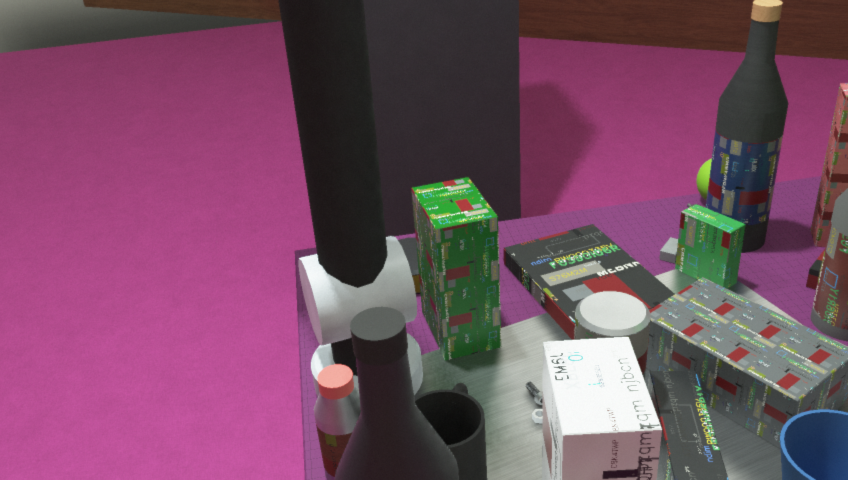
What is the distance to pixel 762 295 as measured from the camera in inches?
37.03

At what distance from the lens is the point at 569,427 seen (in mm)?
543

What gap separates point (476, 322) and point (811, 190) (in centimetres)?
58.2

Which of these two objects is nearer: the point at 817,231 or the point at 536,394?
the point at 536,394

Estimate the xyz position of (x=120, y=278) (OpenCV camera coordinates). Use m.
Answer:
(-0.954, 0.121, 2.566)

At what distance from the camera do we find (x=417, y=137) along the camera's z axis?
220.1cm

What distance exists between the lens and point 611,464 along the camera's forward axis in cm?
55.2

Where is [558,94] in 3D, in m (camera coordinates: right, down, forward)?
(0.598, -0.647, 3.631)

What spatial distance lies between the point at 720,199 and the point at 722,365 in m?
0.305

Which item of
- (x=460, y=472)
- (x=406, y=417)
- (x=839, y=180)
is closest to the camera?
(x=406, y=417)

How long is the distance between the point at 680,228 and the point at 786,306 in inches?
5.70

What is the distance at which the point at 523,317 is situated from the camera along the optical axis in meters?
0.937

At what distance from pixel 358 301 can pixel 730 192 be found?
0.500 meters

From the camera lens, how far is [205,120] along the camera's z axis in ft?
12.005

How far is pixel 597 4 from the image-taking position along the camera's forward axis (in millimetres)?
4110

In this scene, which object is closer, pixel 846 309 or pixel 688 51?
pixel 846 309

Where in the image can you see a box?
(747, 357)

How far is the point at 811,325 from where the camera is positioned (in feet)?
2.914

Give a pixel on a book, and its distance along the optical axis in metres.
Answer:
(579, 272), 0.961 metres
